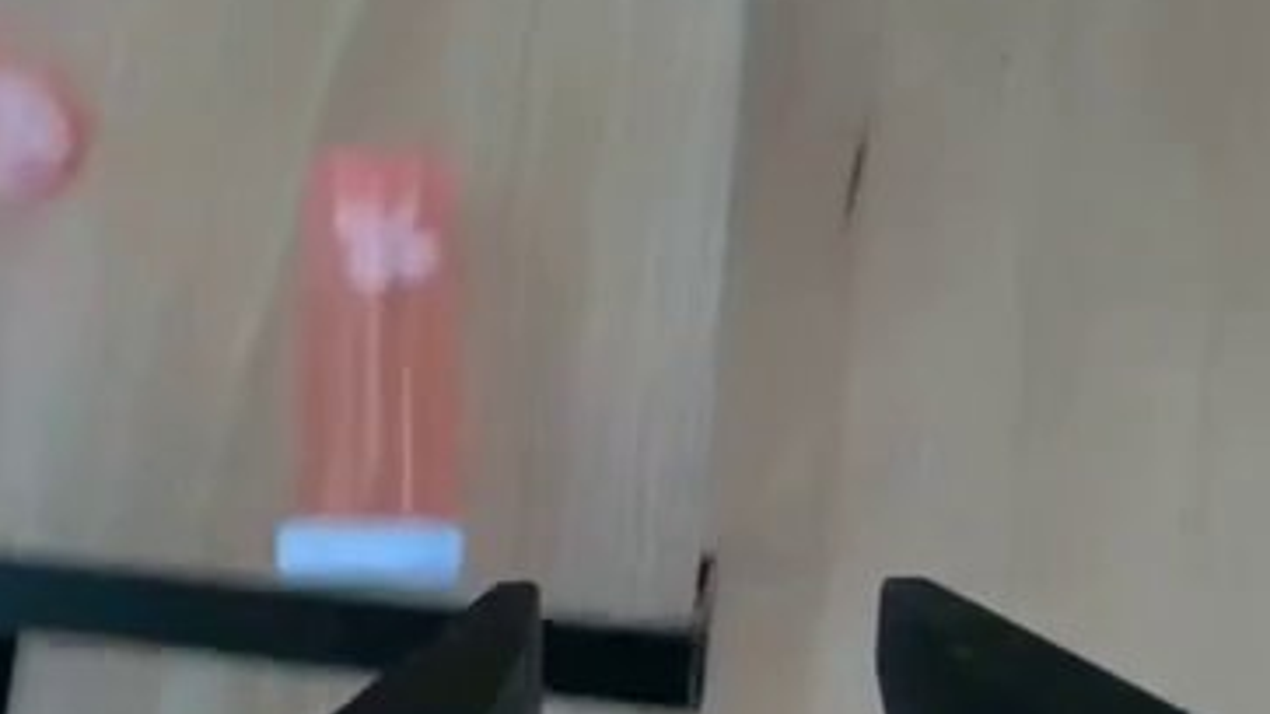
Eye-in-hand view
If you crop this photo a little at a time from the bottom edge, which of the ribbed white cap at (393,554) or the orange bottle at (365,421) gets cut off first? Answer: The ribbed white cap.
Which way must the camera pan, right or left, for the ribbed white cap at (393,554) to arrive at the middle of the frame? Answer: Left.
